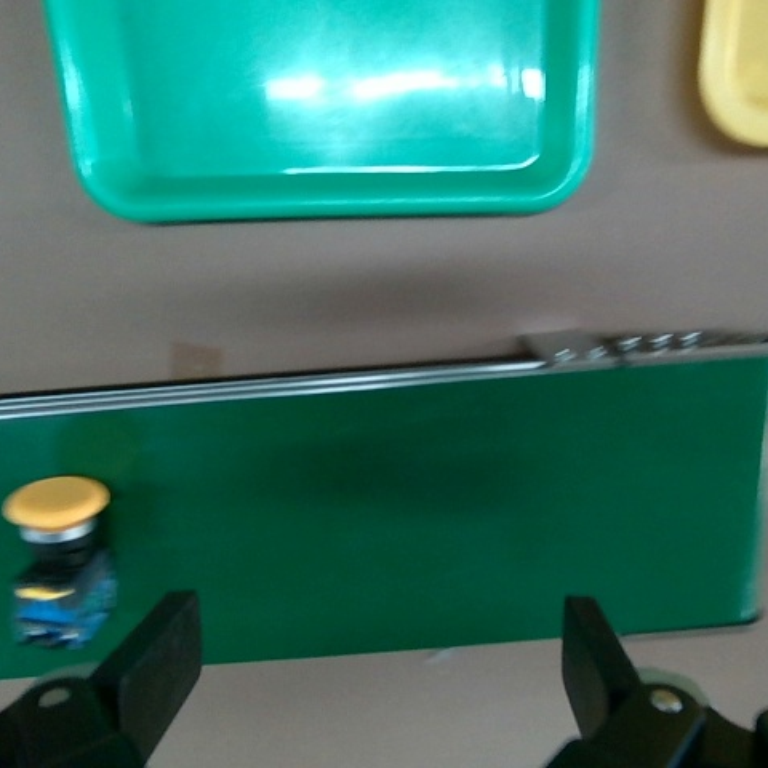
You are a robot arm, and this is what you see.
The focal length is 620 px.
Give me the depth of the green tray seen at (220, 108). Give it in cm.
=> 31.3 cm, roughly.
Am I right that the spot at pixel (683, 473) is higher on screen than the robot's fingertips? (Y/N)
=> Y.
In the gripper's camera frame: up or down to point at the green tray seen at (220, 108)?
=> Shift up, then it points at the green tray seen at (220, 108).
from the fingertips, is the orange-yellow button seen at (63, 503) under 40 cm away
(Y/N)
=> Y
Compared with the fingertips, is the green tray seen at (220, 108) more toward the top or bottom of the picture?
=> The green tray seen at (220, 108) is nearer the top of the picture than the fingertips.
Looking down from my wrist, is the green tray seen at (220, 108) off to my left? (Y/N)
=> Y
